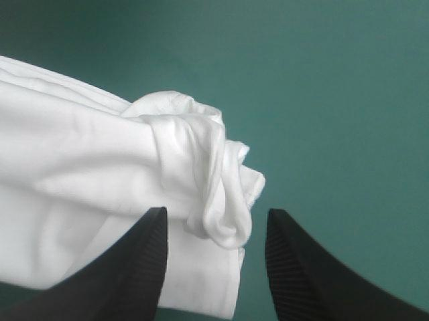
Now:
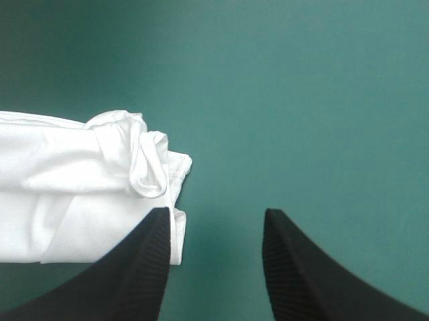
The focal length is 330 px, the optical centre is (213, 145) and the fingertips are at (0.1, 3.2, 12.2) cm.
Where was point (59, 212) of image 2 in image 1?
[84, 233]
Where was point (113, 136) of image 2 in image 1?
[178, 138]
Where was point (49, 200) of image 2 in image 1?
[68, 211]
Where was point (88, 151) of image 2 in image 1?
[140, 155]
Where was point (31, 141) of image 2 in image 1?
[54, 124]
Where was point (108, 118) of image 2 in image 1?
[165, 103]
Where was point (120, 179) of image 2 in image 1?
[177, 203]
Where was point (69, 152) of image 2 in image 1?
[111, 155]
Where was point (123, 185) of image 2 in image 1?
[184, 215]
